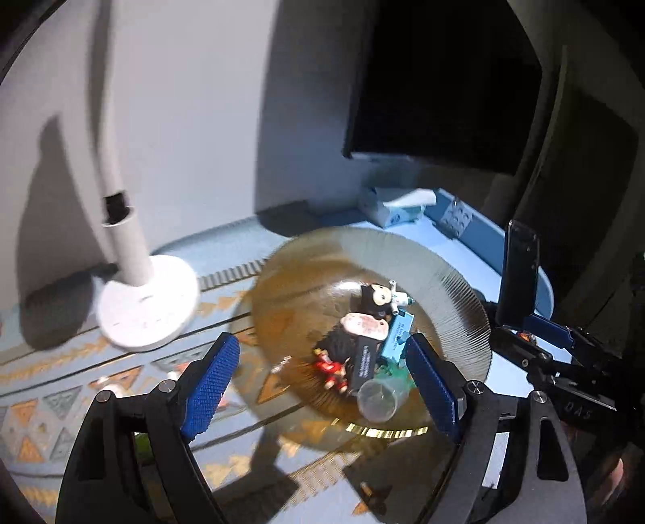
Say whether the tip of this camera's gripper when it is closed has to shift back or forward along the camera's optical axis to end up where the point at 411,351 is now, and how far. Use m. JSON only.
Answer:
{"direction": "back", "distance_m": 0.022}

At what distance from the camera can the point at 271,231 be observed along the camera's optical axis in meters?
0.421

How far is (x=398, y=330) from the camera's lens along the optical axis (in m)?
0.286

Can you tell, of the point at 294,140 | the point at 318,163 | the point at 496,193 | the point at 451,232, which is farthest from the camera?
the point at 496,193

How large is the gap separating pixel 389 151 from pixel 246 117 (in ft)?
0.713

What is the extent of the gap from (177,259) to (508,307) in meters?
0.478

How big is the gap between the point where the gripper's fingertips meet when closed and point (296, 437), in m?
0.142

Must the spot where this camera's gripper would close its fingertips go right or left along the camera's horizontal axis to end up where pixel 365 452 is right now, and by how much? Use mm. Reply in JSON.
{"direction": "right", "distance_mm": 44}

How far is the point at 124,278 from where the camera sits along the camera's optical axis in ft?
0.869

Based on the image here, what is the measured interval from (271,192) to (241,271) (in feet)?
0.488

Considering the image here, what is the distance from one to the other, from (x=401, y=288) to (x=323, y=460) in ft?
0.869

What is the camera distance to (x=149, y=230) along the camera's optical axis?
0.311 metres

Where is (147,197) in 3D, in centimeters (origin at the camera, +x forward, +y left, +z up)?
(27.9, 24.5, 10.1)

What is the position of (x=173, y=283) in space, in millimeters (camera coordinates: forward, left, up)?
(287, 193, -19)

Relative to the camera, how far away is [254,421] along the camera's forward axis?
0.200 meters

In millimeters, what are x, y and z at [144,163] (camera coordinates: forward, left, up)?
(247, 234, 141)

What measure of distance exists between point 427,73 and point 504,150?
0.519 metres

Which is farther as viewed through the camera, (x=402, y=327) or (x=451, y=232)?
(x=451, y=232)

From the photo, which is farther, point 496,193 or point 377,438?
point 496,193

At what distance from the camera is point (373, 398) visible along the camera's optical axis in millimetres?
191

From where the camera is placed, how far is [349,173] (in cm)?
46.7

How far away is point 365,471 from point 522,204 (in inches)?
71.42

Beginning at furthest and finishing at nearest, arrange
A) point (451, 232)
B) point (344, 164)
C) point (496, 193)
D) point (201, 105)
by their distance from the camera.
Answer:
point (496, 193), point (451, 232), point (344, 164), point (201, 105)

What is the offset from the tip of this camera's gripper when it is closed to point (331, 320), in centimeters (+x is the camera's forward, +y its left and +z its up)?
(17.4, -1.6, -2.9)

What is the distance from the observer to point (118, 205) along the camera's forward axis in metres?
0.206

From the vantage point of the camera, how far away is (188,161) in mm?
287

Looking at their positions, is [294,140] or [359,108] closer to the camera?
[359,108]
